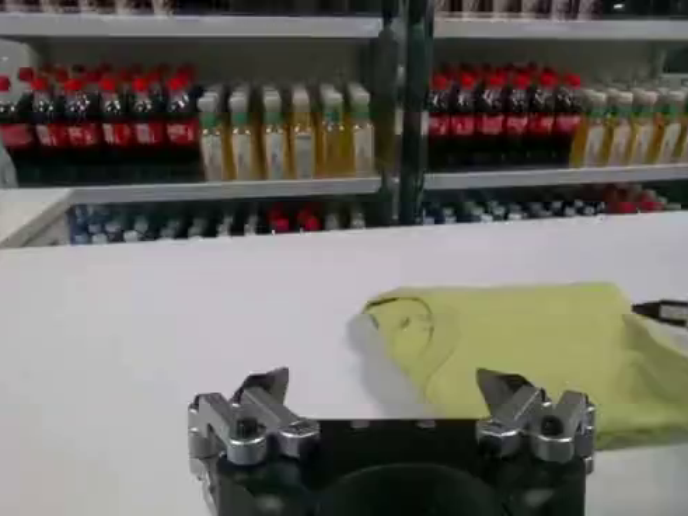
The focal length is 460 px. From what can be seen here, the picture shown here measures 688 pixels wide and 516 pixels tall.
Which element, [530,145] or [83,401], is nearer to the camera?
[83,401]

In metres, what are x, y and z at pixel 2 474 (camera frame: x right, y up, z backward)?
(-0.218, -0.138, -0.297)

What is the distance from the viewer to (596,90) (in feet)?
4.08

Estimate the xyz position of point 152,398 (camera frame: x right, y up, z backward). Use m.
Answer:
(-0.148, -0.109, -0.358)

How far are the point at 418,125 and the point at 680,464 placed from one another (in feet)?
2.79

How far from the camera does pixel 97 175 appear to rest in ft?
3.58

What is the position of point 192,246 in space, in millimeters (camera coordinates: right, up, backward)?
(-201, 16, -622)

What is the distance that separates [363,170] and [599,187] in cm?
79.4

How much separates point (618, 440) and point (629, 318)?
16.6 cm

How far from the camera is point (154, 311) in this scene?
1.554ft

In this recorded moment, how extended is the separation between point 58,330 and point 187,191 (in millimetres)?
711

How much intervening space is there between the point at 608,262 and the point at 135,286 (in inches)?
22.57

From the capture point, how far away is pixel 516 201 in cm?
141.8

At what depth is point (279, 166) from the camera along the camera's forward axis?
3.723 feet

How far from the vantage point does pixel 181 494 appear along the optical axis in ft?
0.93

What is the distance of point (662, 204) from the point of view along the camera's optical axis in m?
1.40

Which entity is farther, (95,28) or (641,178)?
(641,178)

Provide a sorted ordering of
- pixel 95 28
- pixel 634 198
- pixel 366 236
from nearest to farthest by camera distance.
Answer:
1. pixel 366 236
2. pixel 95 28
3. pixel 634 198

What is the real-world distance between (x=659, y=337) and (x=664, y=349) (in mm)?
33

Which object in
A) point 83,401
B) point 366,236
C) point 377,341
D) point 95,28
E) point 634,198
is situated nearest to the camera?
point 83,401

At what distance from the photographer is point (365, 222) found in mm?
1292

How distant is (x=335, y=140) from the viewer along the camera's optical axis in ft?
3.72

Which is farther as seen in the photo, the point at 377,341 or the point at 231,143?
the point at 231,143
